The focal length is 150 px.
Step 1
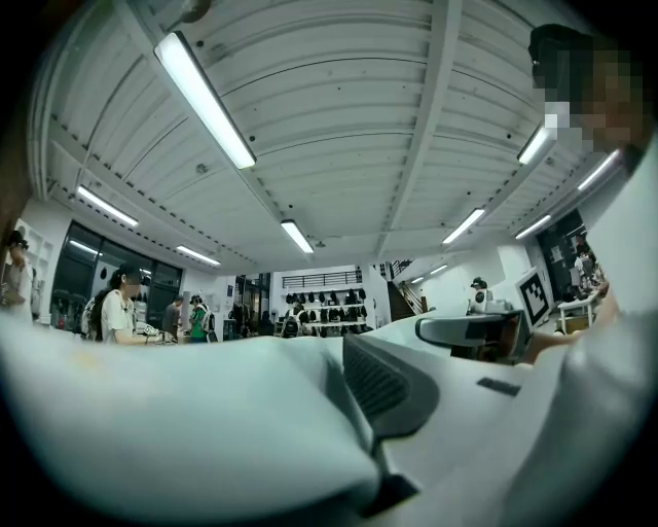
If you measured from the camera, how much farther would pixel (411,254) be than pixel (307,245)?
4.2 ft

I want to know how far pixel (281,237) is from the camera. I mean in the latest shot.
10.6 ft

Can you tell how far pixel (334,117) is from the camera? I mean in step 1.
3.7 ft

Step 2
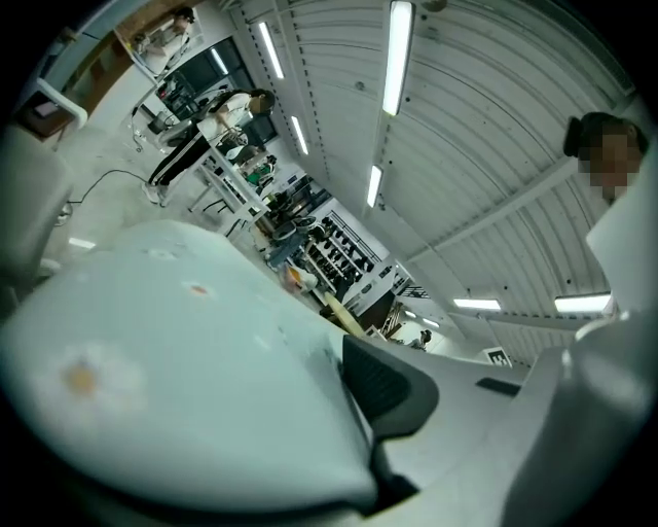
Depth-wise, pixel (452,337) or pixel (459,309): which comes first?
pixel (459,309)

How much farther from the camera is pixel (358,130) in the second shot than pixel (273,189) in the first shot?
1.1 ft

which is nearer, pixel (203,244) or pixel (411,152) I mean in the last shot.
pixel (203,244)

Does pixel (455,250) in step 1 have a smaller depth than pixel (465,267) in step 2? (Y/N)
N

